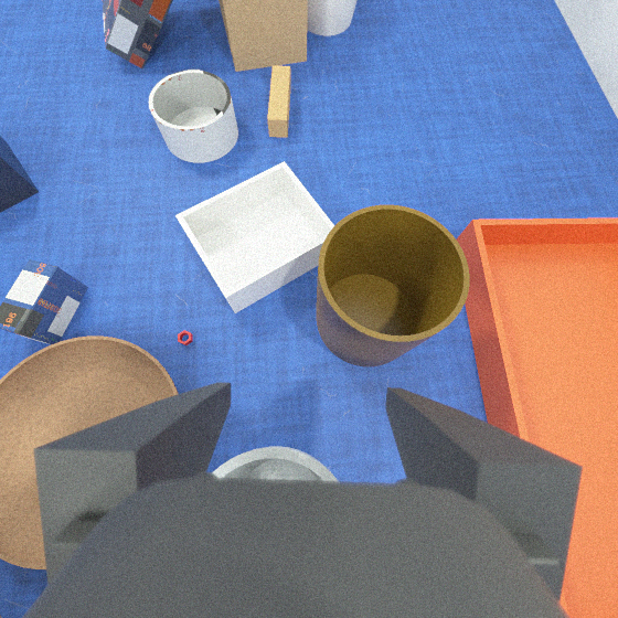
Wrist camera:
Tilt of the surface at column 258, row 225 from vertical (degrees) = 90
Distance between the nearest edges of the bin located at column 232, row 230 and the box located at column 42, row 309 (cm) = 8.8
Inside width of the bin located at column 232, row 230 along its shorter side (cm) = 7.1
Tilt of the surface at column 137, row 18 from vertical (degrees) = 0
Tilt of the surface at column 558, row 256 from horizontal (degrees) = 0
